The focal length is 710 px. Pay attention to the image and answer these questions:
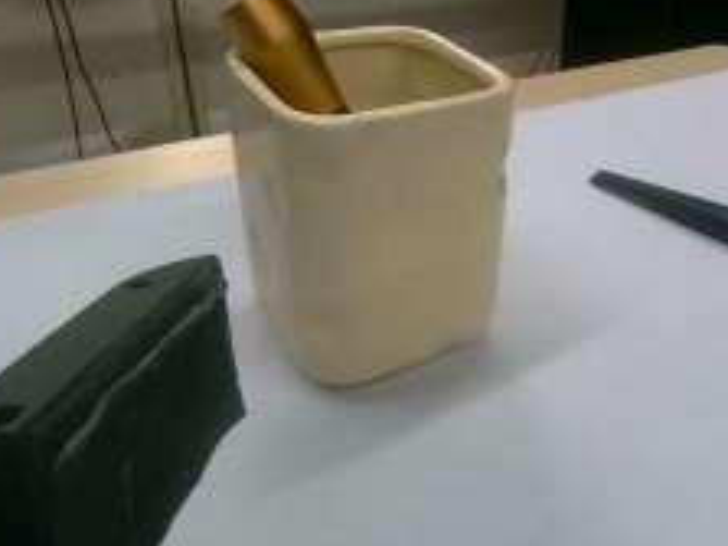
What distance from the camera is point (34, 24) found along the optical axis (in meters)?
1.296

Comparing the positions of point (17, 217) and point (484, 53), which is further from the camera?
point (484, 53)

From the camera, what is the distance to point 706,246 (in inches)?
13.32

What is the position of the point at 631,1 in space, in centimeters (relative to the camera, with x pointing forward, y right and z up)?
(138.9, 55.9, 57.0)

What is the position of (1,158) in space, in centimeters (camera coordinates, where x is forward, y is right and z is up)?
(138.7, -63.6, 20.8)

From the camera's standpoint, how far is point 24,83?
1338 millimetres

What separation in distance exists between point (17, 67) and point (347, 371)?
127.2 cm

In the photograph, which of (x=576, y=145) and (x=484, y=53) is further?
(x=484, y=53)

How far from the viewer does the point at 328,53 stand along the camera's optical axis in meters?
0.272

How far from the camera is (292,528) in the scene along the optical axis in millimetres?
224

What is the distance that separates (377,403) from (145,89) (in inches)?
51.96

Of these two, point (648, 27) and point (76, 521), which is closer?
point (76, 521)

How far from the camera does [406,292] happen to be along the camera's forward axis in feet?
0.808

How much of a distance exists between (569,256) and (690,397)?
0.100 meters

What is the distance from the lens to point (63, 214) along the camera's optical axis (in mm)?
380

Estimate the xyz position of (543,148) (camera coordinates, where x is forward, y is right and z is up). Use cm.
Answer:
(43.2, 11.3, 7.8)

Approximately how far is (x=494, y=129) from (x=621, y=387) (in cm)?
11.3

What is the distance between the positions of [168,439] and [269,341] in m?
0.214

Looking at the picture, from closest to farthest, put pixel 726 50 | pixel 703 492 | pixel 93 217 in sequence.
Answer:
pixel 703 492
pixel 93 217
pixel 726 50

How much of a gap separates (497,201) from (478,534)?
0.110 metres

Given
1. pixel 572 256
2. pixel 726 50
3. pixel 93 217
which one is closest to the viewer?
pixel 572 256

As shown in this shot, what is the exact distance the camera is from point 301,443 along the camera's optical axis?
251 mm

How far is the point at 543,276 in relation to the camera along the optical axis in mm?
323
